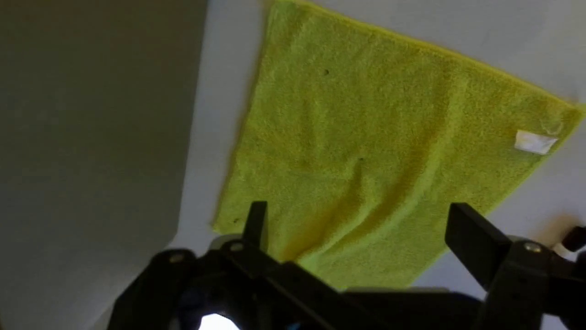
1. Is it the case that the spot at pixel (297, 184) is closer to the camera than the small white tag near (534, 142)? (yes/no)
No.
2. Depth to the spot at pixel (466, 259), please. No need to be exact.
0.14 metres.
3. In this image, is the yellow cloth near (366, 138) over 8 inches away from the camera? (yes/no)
Yes.
